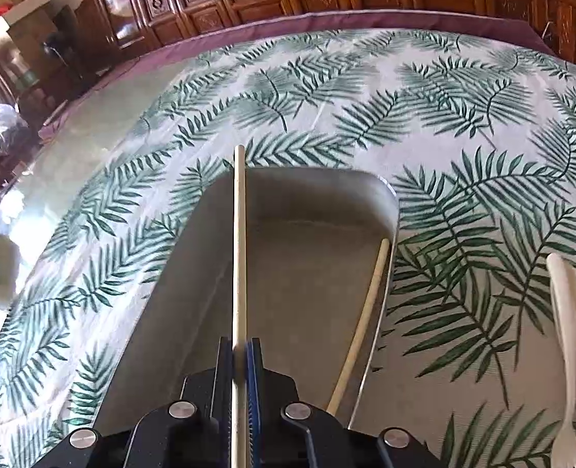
Q1. How far from the spot at (334, 306) is the grey metal tray @ (308, 212)?
A1. The 3D distance between the grey metal tray @ (308, 212) and the spot at (334, 306) comes to 2.7 inches.

Q2. Of the spot at (319, 406) and the grey metal tray @ (308, 212), which lies nearer to the camera?
A2. From the camera's viewpoint, the closer of the spot at (319, 406) and the grey metal tray @ (308, 212) is the spot at (319, 406).

Q3. So how far away from us is the spot at (334, 306) in this picture?
A3. The range from the camera to the spot at (334, 306) is 7.4 inches.

Q4. How much more depth does the spot at (322, 150) have than the spot at (480, 324)?
A4. The depth of the spot at (322, 150) minus the depth of the spot at (480, 324) comes out to 4.8 inches.

Q5. Which one is deeper in the image, the spot at (373, 109) or the spot at (200, 379)?
A5. In terms of distance to the camera, between the spot at (200, 379) and the spot at (373, 109) the larger belongs to the spot at (373, 109).

Q6. Kindly provide the distance between the spot at (319, 406) and the spot at (200, 379).
A6. The spot at (319, 406) and the spot at (200, 379) are 3.7 inches apart.

Q7. How far is the spot at (113, 19) from where the picture was taken?
A7. The scene depth at the spot at (113, 19) is 46.4 inches.

Q8. Compute the norm of the vector from the spot at (322, 150) to the spot at (113, 19).
A8. The spot at (322, 150) and the spot at (113, 19) sit about 64.9 inches from each other.

